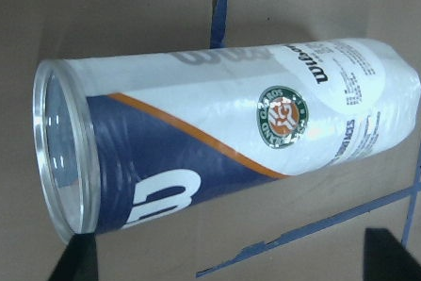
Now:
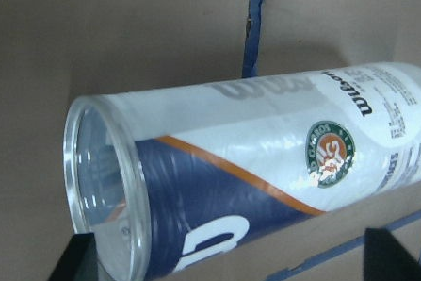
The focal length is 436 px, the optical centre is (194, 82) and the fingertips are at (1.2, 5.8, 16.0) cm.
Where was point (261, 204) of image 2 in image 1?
[212, 161]
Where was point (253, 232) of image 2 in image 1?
[207, 188]
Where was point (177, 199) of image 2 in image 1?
[126, 151]
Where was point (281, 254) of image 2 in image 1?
[256, 226]
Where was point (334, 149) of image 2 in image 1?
[287, 112]
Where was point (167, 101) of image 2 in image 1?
[123, 64]
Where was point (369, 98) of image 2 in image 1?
[326, 67]
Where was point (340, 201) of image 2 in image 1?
[297, 164]
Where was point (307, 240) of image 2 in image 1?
[283, 215]
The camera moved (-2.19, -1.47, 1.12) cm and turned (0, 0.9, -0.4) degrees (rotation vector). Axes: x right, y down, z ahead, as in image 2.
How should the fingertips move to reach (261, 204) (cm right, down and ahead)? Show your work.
Match in image 1: (212, 161)
Lens distortion: small
Without the rotation = (212, 161) rotated by (0, -0.9, 0.4) degrees = (205, 161)
Shift in x = 205 - 261 = -56 px
Pixels from centre = 205 - 194 = 11 px
Depth = (focal length · move right - pixels from centre · move ahead) / shift = (436 · (-2.19) - 11 · 1.12) / (-56) = (-954.84 - 12.32) / (-56) = -967.16 / (-56) = 17.3 cm
Right of the camera = (x - centre x) · depth / focal length = (261 - 194) · 17.3 / 436 = 2.7 cm
Down from the camera = (y - centre y) · depth / focal length = (204 - 82) · 17.3 / 436 = 4.8 cm
From the fingertips = (right, down, depth) - fingertips = (2.7, 4.8, 17.3) - (1.2, 5.8, 16.0) = (1.5, -1.0, 1.3) cm
Between the fingers? maybe
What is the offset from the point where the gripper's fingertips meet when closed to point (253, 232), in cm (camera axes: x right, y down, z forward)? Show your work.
Match in image 1: (207, 188)
Lens distortion: small
Without the rotation = (207, 188) rotated by (0, -0.9, 0.4) degrees = (199, 188)
Shift in x = 199 - 253 = -54 px
Pixels from centre = 199 - 194 = 5 px
Depth = (focal length · move right - pixels from centre · move ahead) / shift = (436 · (-2.19) - 5 · 1.12) / (-54) = (-954.84 - 5.6) / (-54) = -960.44 / (-54) = 17.8 cm
Right of the camera = (x - centre x) · depth / focal length = (253 - 194) · 17.8 / 436 = 2.4 cm
Down from the camera = (y - centre y) · depth / focal length = (232 - 82) · 17.8 / 436 = 6.1 cm
From the fingertips = (right, down, depth) - fingertips = (2.4, 6.1, 17.8) - (1.2, 5.8, 16.0) = (1.2, 0.3, 1.8) cm
Between the fingers? no
